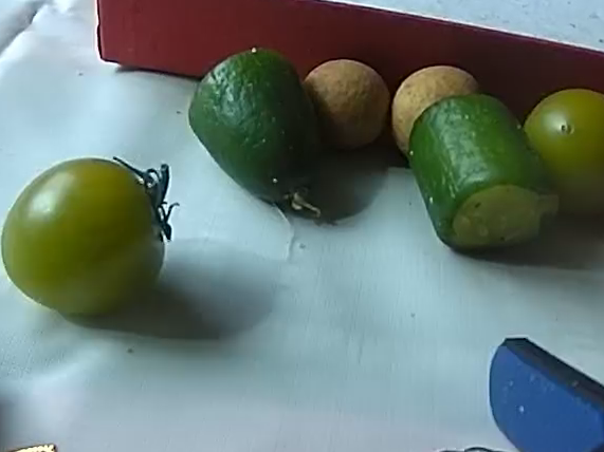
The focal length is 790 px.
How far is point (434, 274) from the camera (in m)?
0.183
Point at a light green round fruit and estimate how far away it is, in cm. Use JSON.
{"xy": [582, 151], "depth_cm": 18.8}
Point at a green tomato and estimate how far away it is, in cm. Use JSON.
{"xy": [85, 236], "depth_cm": 15.2}
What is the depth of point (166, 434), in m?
0.142
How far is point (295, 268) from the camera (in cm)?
18.2
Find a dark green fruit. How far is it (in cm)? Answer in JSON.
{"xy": [254, 119], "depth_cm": 19.4}
